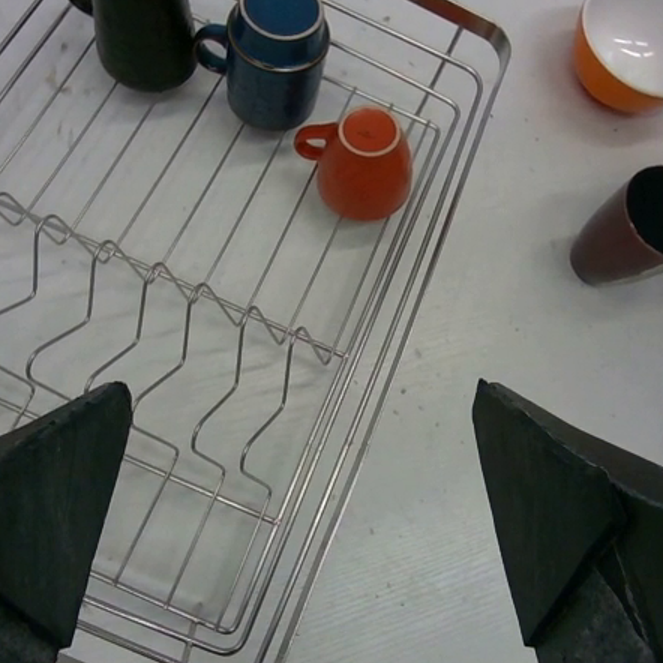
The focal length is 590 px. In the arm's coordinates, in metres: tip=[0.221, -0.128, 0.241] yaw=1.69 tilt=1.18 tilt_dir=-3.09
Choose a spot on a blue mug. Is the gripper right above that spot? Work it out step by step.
Blue mug: pixel (275, 36)
Going straight down, the gripper lands at: (255, 488)
Error right in the picture: about -0.003 m
Error up in the picture: about 0.241 m
Picture right, in the arm's axes = (cos(yaw), sin(yaw)) = (cos(1.69), sin(1.69)) = (-0.119, 0.993)
Picture up, in the arm's axes = (-sin(yaw), cos(yaw)) = (-0.993, -0.119)
Move = error right * picture right + error up * picture up = -0.003 * (-0.119, 0.993) + 0.241 * (-0.993, -0.119) = (-0.239, -0.032) m
New position = tip + move = (0.221, -0.128) + (-0.239, -0.032) = (-0.018, -0.160) m
Distance to move = sqrt((-0.239)^2 + (-0.032)^2) = 0.241 m
Lined up (within 0.02 m)? 0.241 >= 0.02, so no
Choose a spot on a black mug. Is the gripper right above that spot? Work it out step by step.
Black mug: pixel (141, 14)
Going straight down, the gripper lands at: (255, 488)
Error right in the picture: about -0.081 m
Error up in the picture: about 0.260 m
Picture right, in the arm's axes = (cos(yaw), sin(yaw)) = (cos(1.69), sin(1.69)) = (-0.119, 0.993)
Picture up, in the arm's axes = (-sin(yaw), cos(yaw)) = (-0.993, -0.119)
Move = error right * picture right + error up * picture up = -0.081 * (-0.119, 0.993) + 0.260 * (-0.993, -0.119) = (-0.249, -0.111) m
New position = tip + move = (0.221, -0.128) + (-0.249, -0.111) = (-0.028, -0.239) m
Distance to move = sqrt((-0.249)^2 + (-0.111)^2) = 0.273 m
Lined up (within 0.02 m)? 0.273 >= 0.02, so no
